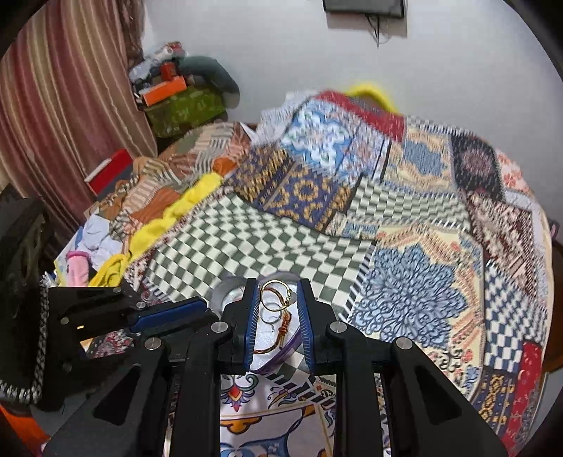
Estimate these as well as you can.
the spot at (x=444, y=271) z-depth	0.191m.
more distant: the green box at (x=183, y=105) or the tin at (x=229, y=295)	The green box.
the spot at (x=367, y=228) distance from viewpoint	0.291m.
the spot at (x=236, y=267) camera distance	0.257m.
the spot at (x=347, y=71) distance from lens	0.893m.
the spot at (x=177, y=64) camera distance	0.956m.
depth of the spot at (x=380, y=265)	0.218m.
